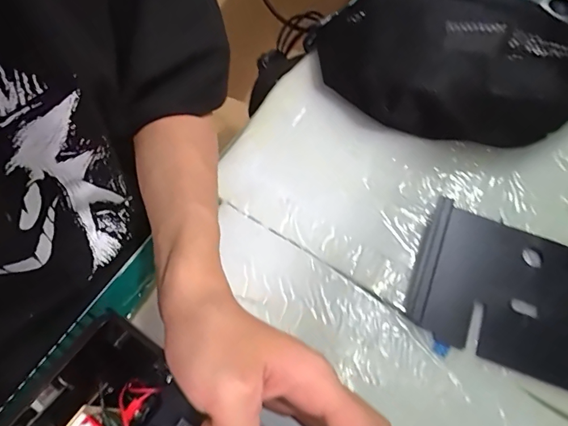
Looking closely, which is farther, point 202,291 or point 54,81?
point 54,81

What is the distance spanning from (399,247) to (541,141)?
0.176 metres

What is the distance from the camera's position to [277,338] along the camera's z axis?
0.658ft

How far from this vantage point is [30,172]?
278 millimetres

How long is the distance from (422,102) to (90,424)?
354mm

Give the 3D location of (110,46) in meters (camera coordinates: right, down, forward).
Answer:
(-0.105, -0.101, 0.265)

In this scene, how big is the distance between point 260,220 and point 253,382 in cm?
21.5

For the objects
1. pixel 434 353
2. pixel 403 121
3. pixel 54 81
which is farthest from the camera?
pixel 403 121

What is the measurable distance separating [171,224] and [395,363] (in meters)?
0.203

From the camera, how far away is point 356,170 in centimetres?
40.3

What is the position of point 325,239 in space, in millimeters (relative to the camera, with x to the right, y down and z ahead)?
(37, 24, 373)

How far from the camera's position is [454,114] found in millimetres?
389

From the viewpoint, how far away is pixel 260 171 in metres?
0.410

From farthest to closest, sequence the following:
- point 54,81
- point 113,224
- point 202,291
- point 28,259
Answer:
point 113,224
point 28,259
point 54,81
point 202,291

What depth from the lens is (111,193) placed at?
1.104 feet

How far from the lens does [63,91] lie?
0.787 ft

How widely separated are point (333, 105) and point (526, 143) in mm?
191

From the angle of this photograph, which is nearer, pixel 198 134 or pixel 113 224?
pixel 198 134

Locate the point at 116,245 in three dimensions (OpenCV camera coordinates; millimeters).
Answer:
(-144, 28, 368)

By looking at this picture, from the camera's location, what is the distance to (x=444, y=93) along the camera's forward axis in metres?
0.380

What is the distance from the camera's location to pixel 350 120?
43.4cm

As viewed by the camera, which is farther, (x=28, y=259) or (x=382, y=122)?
(x=382, y=122)

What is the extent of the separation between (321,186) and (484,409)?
0.229 m
